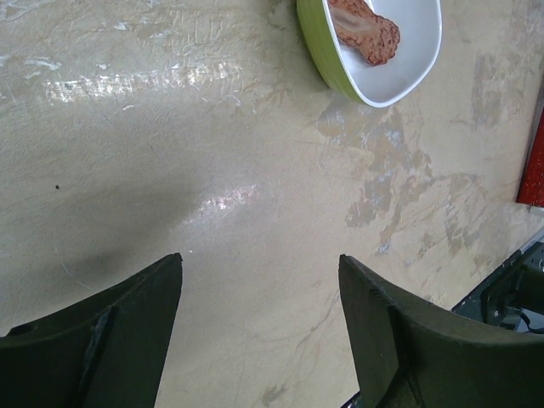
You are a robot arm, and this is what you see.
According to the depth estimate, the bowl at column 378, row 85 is 229mm from the camera.
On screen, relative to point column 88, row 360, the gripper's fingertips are higher.
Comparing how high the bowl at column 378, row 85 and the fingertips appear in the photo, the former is higher.
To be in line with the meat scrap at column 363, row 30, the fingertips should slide 67mm to the right.
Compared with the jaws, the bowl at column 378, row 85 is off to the right.
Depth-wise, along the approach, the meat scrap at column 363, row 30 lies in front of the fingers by 154mm.
